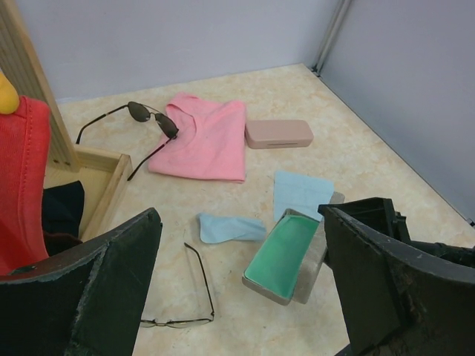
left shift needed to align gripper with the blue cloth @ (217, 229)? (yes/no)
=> yes
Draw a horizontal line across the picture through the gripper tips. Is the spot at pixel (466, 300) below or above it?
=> below
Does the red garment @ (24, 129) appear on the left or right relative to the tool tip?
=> left
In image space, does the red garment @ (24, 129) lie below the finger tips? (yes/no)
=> no
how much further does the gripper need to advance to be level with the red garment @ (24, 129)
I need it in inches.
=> 0.6
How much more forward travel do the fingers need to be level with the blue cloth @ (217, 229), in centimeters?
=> 18.5
